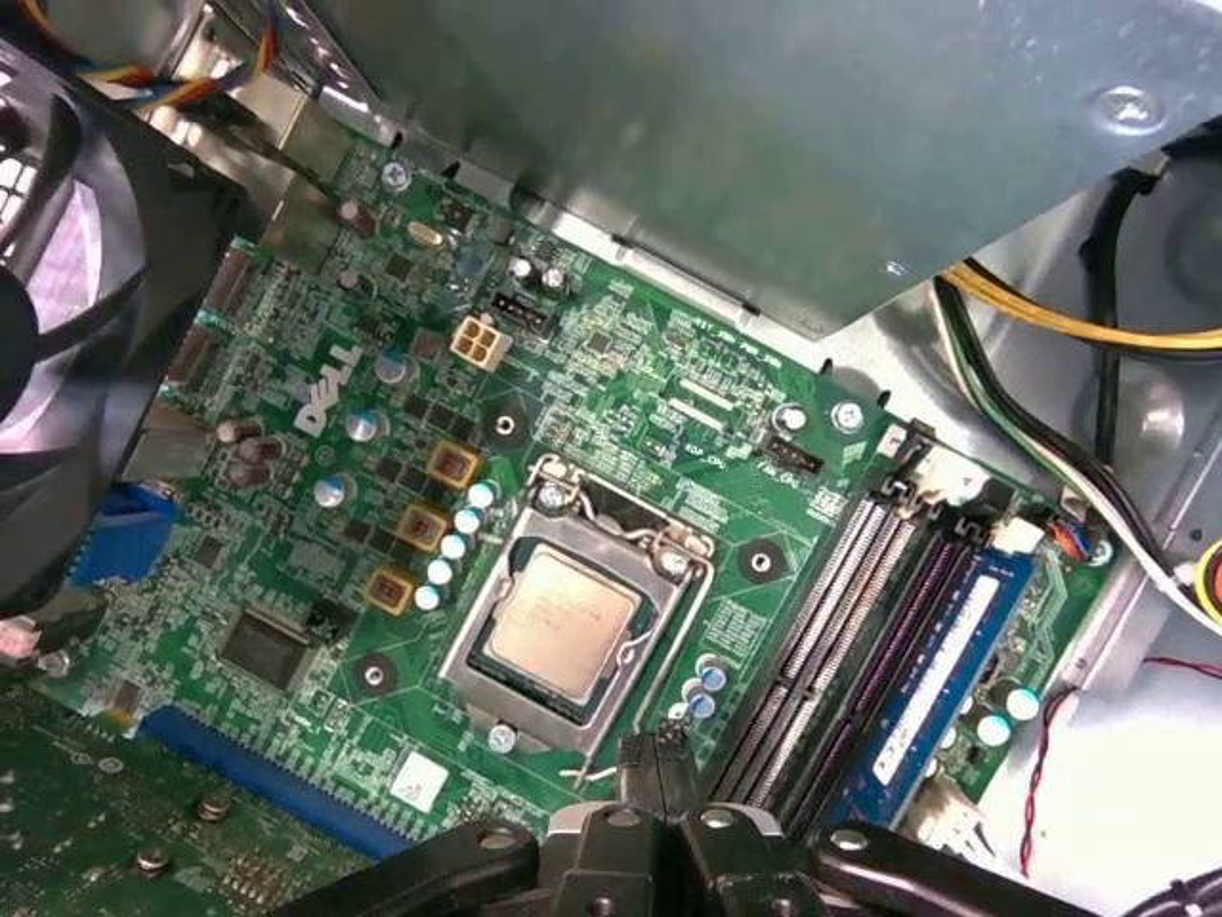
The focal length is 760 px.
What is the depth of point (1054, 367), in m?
0.203
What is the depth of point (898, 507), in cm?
18.7
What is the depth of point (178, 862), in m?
0.159
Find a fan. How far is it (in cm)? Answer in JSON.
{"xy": [117, 237], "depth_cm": 13.8}
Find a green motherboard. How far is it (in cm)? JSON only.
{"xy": [468, 377], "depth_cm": 19.8}
